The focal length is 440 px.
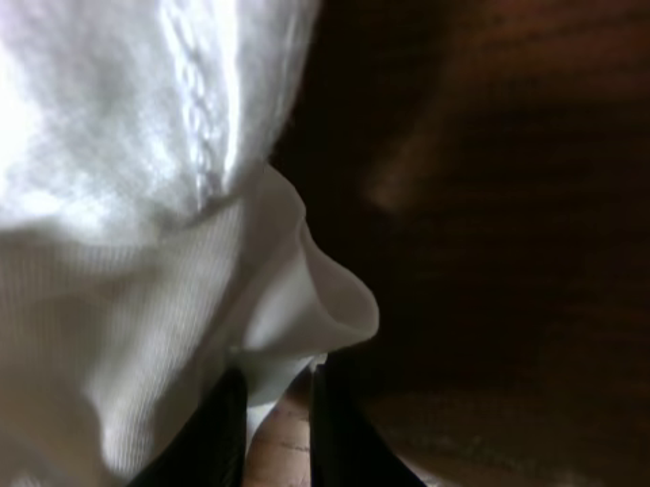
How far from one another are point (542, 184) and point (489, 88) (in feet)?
0.059

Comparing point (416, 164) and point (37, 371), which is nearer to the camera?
point (416, 164)

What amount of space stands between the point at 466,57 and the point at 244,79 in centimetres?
4.2

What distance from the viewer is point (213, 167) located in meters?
0.093

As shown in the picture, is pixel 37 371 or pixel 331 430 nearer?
pixel 331 430

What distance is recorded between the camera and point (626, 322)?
0.241ft

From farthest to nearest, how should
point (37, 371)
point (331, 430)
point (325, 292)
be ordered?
1. point (37, 371)
2. point (325, 292)
3. point (331, 430)

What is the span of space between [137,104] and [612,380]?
0.338ft

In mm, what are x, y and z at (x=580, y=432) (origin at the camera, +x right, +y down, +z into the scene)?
(42, 32, 78)

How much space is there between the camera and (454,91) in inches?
3.05

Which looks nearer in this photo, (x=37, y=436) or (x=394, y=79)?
(x=394, y=79)

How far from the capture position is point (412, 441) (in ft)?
0.293

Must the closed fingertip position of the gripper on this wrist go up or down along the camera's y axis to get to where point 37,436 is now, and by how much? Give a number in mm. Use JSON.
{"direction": "down", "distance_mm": 20}

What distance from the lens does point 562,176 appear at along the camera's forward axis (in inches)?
2.90

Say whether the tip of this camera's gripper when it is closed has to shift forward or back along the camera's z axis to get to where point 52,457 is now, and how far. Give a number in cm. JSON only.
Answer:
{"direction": "forward", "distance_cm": 2.2}

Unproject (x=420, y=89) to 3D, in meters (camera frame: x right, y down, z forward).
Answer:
(0.017, -0.027, 0.080)

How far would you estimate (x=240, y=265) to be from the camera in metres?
0.094

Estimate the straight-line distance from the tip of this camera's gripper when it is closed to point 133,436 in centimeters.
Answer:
4.5

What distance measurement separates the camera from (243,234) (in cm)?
9.3

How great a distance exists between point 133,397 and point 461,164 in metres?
0.093

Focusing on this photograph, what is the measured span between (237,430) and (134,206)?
0.054m

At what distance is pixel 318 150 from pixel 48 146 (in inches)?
2.52

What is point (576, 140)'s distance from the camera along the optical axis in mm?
72

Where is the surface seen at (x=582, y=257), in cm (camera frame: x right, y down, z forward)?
(4.1, 0.2, 7.4)

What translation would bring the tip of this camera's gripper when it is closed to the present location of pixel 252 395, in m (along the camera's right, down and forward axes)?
(-0.007, 0.000, 0.004)

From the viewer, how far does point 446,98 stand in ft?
0.257

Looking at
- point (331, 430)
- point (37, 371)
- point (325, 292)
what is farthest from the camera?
point (37, 371)
